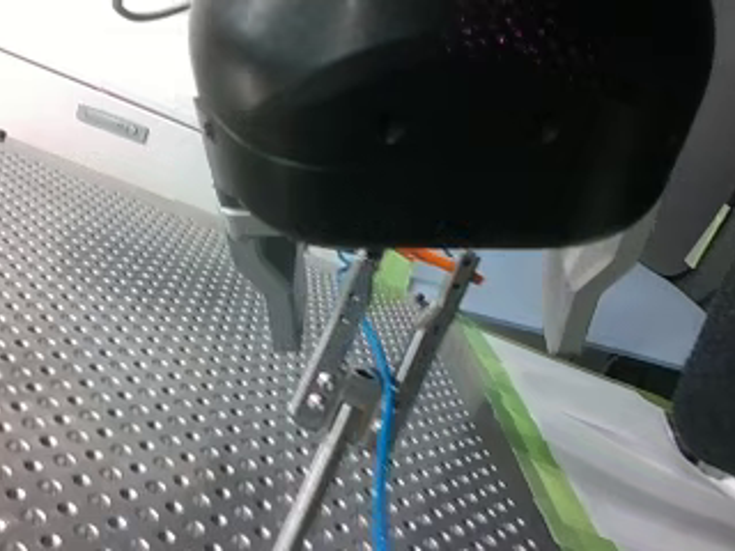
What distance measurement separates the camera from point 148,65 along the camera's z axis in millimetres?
1180

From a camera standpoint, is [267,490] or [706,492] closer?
[267,490]

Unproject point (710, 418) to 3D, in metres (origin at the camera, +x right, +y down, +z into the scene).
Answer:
(0.387, 0.162, 0.781)

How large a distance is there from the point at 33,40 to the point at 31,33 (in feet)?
0.035

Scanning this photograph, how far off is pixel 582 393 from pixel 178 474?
55.7 cm

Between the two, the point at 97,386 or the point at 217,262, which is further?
the point at 217,262

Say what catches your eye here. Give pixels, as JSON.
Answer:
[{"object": "blue cable", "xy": [382, 458]}]

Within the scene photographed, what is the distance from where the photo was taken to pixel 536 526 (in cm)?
42.0

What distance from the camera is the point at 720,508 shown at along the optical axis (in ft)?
2.124

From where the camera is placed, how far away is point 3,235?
1.679ft

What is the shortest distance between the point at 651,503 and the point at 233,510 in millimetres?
385

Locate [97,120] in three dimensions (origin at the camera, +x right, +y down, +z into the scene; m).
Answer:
(-0.451, -0.259, 1.185)

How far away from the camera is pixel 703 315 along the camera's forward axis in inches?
45.74

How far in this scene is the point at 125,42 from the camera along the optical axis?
1164 mm

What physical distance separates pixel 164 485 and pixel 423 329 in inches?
7.17

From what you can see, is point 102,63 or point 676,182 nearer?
point 102,63

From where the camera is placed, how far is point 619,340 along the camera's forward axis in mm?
945

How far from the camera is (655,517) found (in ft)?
1.738
